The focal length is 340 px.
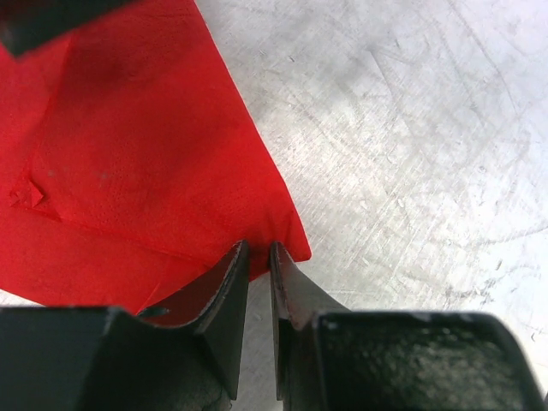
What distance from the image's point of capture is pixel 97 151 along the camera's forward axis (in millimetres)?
148

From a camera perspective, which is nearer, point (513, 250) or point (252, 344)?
point (252, 344)

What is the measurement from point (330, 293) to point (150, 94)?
128mm

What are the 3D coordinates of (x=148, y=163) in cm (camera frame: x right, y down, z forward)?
(-5.6, -2.1, 15.2)

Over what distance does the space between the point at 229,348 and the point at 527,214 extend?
20.4 centimetres

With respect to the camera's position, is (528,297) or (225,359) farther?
(528,297)

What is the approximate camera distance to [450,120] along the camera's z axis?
20.5cm

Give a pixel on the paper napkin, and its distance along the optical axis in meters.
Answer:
(128, 153), 0.151 meters

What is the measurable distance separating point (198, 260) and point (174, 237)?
0.015 meters

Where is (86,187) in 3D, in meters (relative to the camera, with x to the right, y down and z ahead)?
(-0.080, -0.010, 0.145)

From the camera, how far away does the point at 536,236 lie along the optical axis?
0.199 m

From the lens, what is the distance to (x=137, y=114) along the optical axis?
155mm

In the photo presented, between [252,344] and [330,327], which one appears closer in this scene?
[330,327]

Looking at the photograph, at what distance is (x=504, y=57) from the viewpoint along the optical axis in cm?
22.8

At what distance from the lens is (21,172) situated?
0.141 meters

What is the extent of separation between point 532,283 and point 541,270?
12 millimetres

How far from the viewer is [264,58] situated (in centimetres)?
18.6

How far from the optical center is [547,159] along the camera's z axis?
0.215 metres
